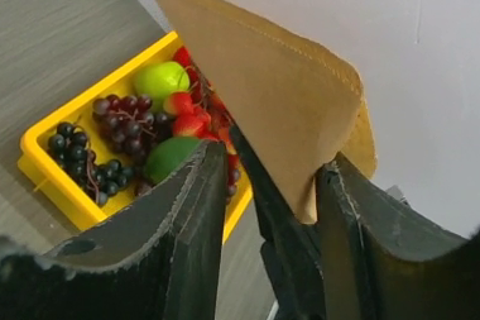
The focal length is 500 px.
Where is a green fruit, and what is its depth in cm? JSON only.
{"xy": [171, 152], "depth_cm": 58.1}
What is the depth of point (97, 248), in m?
0.07
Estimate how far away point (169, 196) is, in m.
0.10
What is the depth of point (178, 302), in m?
0.07
